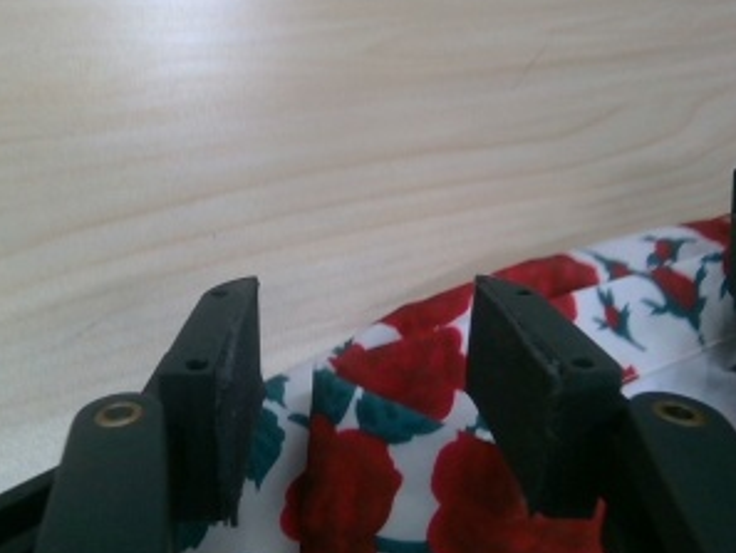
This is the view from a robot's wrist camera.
Input: Could you estimate how far the cloth seen at [410, 370] is from the camera in cm? Reply in plain English.
Output: The camera is 10.8 cm from the cloth seen at [410, 370].
Input: Between the cloth seen at [410, 370] and pixel [385, 40], what's the distance in cm? Reply in plain English.
Output: Around 15.8 cm, point to point.
Input: Tell me the distance from the viewpoint to pixel [315, 18]. I need it in cm. Reply in plain English.
Output: I'd say 21.2 cm.
Input: Kindly provide the distance between pixel [536, 298] and pixel [472, 507]. I need it in cm. Reply in plain English.
Output: ~4.4 cm
Input: What distance separates pixel [385, 40] from the camera in cm? Reply in plain English.
Output: 21.9 cm, roughly.
Input: What's the z-distance of pixel [536, 298] from the camera in cm? Reply in plain English.
Output: 9.4 cm, roughly.
Input: Is the camera closer to pixel [63, 122] than to pixel [251, 43]?
Output: yes
Input: Give me the range from the camera to pixel [204, 231]. I need it in cm. Reply in plain English.
Output: Close to 15.1 cm.
